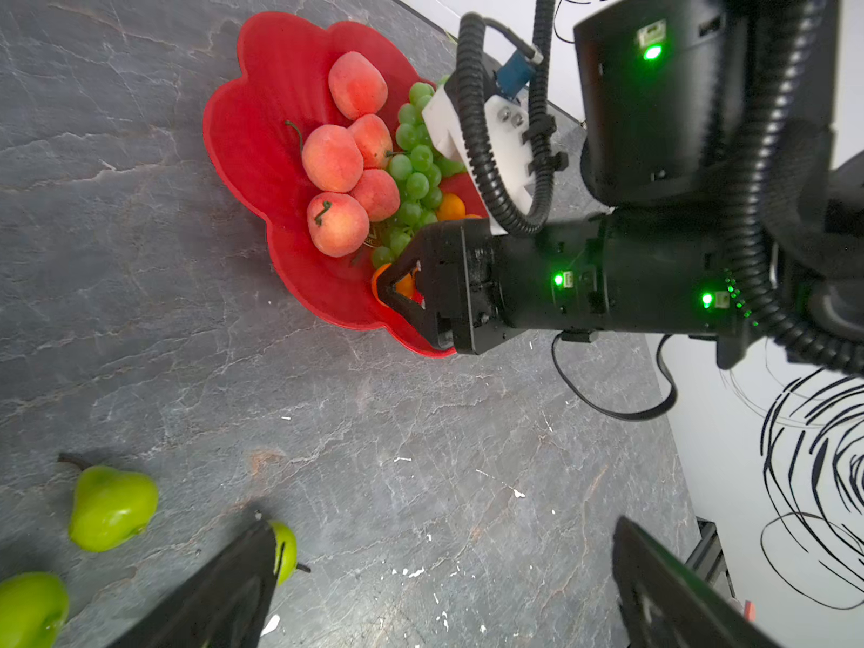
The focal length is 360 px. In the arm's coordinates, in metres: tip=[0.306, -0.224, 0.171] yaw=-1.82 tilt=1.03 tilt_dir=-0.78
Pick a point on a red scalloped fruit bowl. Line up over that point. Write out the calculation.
Red scalloped fruit bowl: at (261, 112)
Going straight down, the gripper lands at: (263, 501)
Gap right in the image ≈ -0.048 m
Gap up in the image ≈ 0.222 m
Image right, in the arm's axes = (cos(yaw), sin(yaw)) = (cos(-1.82), sin(-1.82)) = (-0.247, -0.969)
Image up, in the arm's axes = (-sin(yaw), cos(yaw)) = (0.969, -0.247)
Move = gap right × image right + gap up × image up = -0.048 × (-0.247, -0.969) + 0.222 × (0.969, -0.247) = (0.227, -0.008) m
Target = tip + move = (0.306, -0.224) + (0.227, -0.008) = (0.533, -0.232) m
Length of the move = √(0.227² + (-0.008)²) = 0.227 m
Lined up before moving (within 0.02 m)? 0.227 ≥ 0.02, so no
